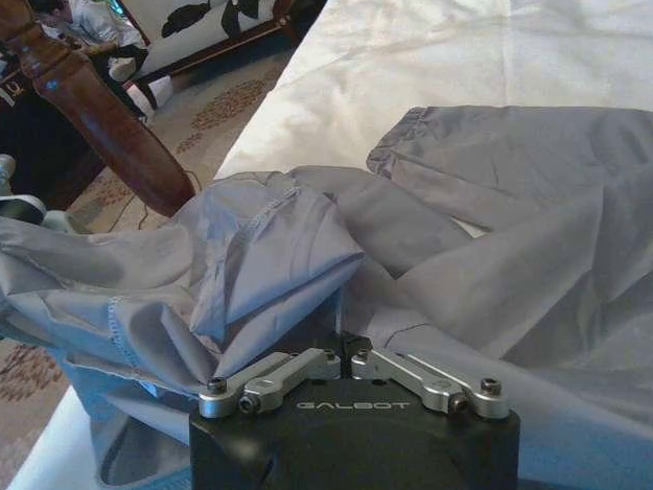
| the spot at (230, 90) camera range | 302.4 cm |
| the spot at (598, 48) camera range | 42.8 cm |
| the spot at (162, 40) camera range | 326.0 cm |
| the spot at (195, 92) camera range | 337.9 cm |
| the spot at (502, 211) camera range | 32.5 cm |
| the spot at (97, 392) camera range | 28.8 cm |
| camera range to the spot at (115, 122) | 65.3 cm |
